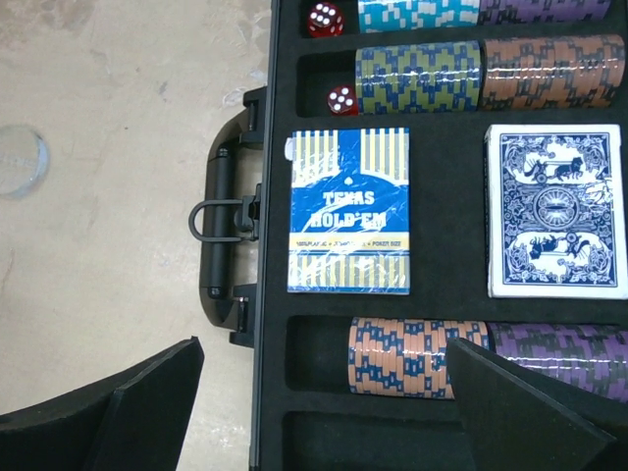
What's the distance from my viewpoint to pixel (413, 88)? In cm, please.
23.0 centimeters

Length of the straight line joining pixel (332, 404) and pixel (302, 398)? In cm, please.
1.6 centimeters

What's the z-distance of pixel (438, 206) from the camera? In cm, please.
23.0 centimeters

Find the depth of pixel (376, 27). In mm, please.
251 millimeters

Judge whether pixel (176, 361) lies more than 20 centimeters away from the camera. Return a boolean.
False

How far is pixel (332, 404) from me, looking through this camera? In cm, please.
22.7 centimeters

